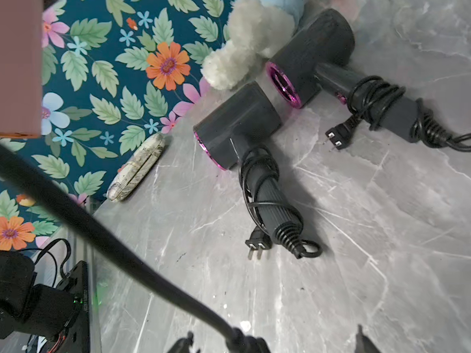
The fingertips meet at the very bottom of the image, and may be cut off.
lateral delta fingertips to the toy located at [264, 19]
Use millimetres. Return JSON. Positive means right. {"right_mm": -5}
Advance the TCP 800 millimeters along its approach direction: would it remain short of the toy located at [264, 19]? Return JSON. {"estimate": false}
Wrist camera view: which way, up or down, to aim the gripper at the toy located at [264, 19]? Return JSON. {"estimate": "up"}
